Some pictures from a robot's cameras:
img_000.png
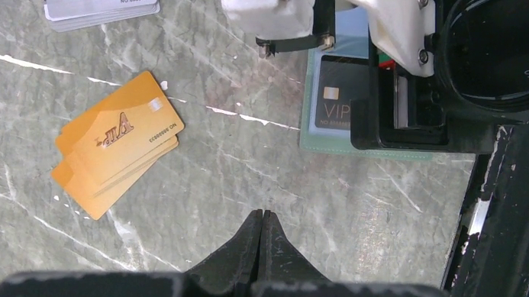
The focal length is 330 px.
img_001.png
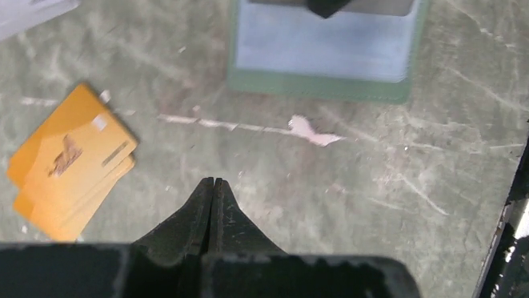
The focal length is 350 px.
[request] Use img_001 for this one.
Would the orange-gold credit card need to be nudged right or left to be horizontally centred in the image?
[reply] right
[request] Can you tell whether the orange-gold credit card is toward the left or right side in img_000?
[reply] left
